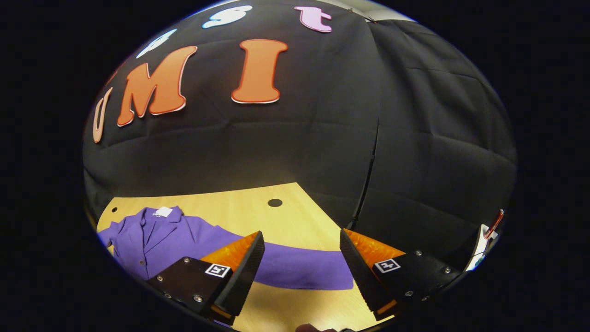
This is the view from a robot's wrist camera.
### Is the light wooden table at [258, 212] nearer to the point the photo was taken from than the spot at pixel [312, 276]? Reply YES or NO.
NO

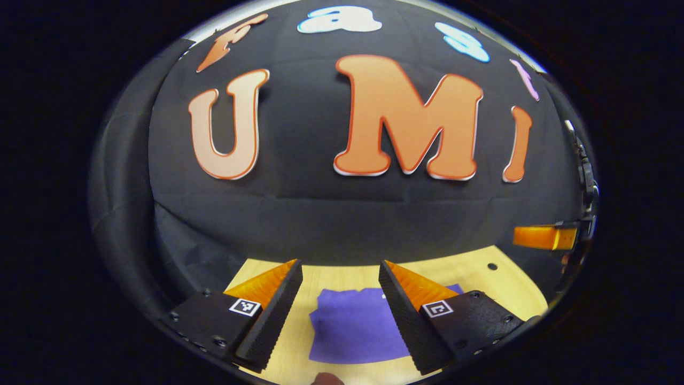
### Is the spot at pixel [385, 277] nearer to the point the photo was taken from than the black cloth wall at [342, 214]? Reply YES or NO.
YES

